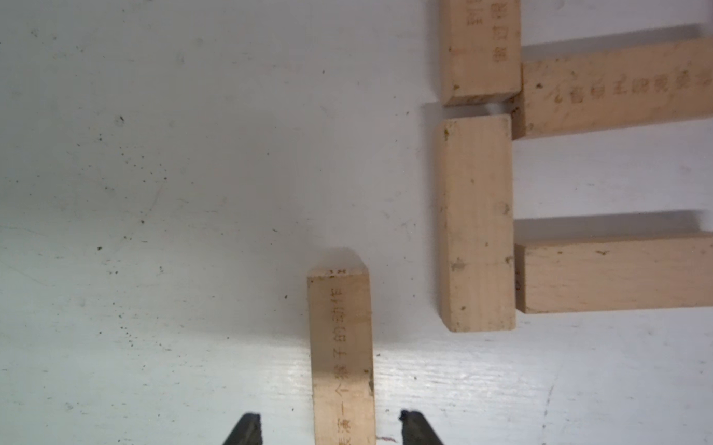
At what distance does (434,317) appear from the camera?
0.481 feet

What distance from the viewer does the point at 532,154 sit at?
0.144 meters

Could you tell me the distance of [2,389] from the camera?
14.9 centimetres

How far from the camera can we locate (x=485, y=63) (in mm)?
128

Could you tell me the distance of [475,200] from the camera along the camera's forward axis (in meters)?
0.131

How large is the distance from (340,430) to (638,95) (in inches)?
6.18

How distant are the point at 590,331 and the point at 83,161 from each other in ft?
0.730

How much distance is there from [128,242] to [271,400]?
8.9 centimetres

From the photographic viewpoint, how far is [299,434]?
148mm

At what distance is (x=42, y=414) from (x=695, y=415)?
0.932ft

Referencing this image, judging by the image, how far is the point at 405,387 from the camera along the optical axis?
14.8cm

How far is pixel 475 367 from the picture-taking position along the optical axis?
148 millimetres

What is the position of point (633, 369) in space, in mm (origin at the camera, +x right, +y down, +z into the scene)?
(113, 56, 147)

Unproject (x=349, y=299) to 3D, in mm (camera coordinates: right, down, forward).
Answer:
(-3, 28, 132)

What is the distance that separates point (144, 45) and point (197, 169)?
0.170 ft

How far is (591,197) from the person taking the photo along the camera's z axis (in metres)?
0.145

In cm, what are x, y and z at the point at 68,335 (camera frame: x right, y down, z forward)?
(-13.0, 4.8, 14.7)

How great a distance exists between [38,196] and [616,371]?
0.835 feet
